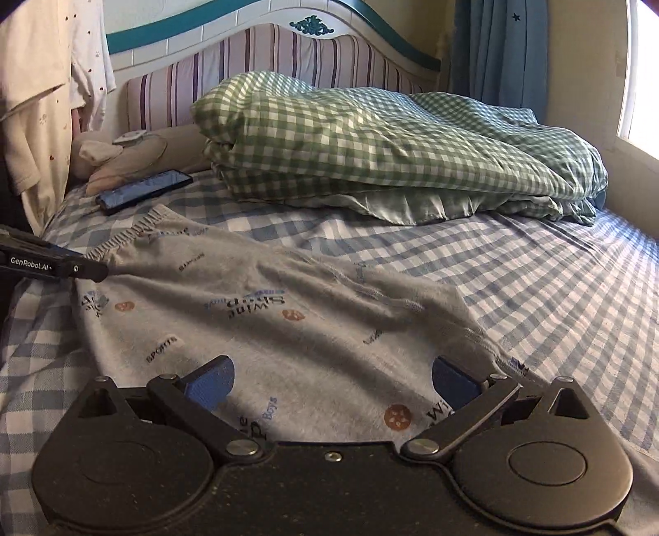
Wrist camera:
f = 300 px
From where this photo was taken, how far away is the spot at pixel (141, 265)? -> 0.230 metres.
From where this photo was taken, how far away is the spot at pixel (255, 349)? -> 0.190 metres.
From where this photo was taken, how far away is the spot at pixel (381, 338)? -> 0.215 metres.
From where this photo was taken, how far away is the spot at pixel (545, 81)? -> 0.801 metres.
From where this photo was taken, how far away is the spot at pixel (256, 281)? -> 0.238 metres.
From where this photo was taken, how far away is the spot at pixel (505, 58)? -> 0.812 metres.
